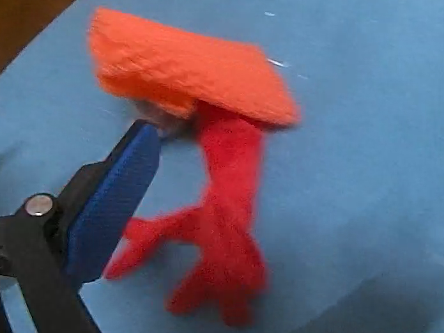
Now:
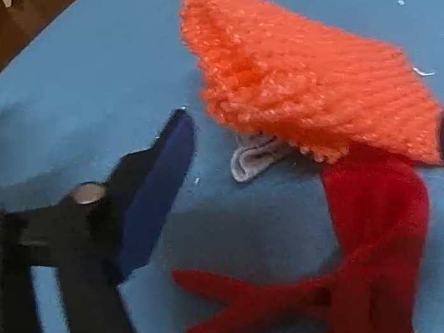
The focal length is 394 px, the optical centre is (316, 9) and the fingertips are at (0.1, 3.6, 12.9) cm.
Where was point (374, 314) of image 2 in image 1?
[222, 226]
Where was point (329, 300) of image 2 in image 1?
[198, 224]
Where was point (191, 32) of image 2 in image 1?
[93, 50]
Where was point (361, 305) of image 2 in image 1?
[214, 224]
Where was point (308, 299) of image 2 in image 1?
[182, 221]
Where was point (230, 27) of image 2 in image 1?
[121, 42]
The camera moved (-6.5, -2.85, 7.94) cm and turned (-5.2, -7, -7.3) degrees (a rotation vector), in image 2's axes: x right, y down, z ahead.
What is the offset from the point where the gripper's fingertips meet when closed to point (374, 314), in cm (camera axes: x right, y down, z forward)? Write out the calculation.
Match in image 1: (222, 226)
Lens distortion: too large to triangulate
Estimated depth ≈ 12.5 cm
Right of the camera ≈ 2.4 cm
Down from the camera ≈ 12.5 cm
From the fingertips = (right, down, depth) - fingertips = (2.4, 12.5, 12.5) - (0.1, 3.6, 12.9) = (2.3, 8.9, -0.4) cm
Is that point where the fingertips would close? no
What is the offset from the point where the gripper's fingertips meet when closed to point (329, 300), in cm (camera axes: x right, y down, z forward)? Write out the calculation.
Match in image 1: (198, 224)
Lens distortion: too large to triangulate
Estimated depth ≈ 13.8 cm
Right of the camera ≈ 0.5 cm
Down from the camera ≈ 12.7 cm
From the fingertips = (right, down, depth) - fingertips = (0.5, 12.7, 13.8) - (0.1, 3.6, 12.9) = (0.4, 9.1, 0.9) cm
Is that point where the fingertips would close? no
